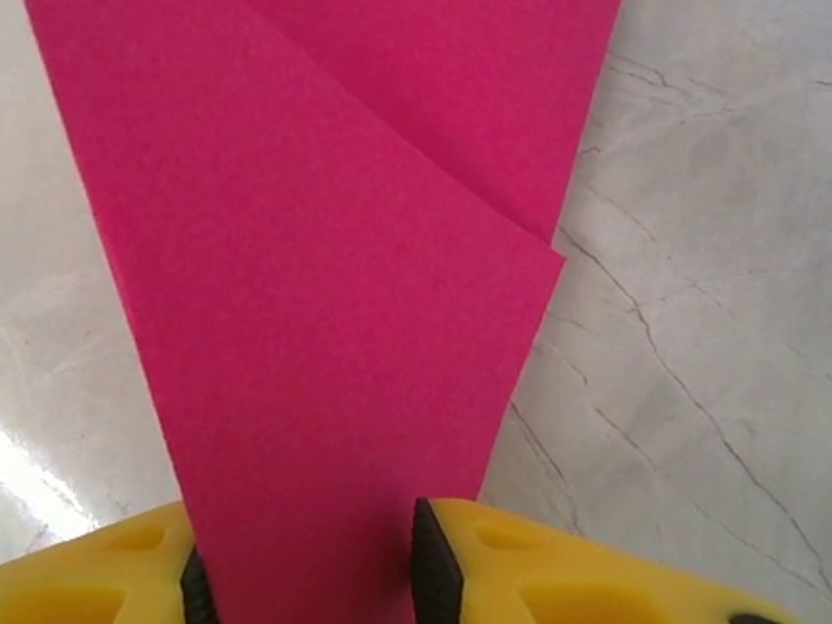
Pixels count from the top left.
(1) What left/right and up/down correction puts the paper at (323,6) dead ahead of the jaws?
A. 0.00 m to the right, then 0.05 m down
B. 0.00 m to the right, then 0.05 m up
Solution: B.
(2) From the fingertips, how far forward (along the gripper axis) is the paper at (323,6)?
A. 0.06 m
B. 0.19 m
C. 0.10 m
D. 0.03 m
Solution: A.
